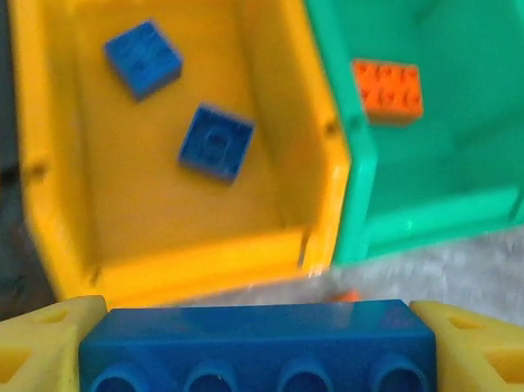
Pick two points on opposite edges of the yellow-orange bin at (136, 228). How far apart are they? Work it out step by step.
Physical size ~ 12.0 cm
Edges: (19, 106), (326, 82)
Apparent size = sqrt((326 - 19)**2 + (106 - 82)**2) = 308 px
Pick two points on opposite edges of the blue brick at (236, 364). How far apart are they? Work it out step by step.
Physical size ~ 6.1 cm
Edges: (79, 364), (435, 364)
Apparent size = 435 - 79 = 356 px
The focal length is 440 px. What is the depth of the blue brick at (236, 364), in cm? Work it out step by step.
Depth = focal length * physical size / apparent size = 440 * 6.1 / 356 = 7.5 cm
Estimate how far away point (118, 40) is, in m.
0.231
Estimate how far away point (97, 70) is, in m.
0.246
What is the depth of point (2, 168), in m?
0.152
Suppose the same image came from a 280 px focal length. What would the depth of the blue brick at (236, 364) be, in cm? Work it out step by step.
Depth = focal length * physical size / apparent size = 280 * 6.1 / 356 = 4.8 cm
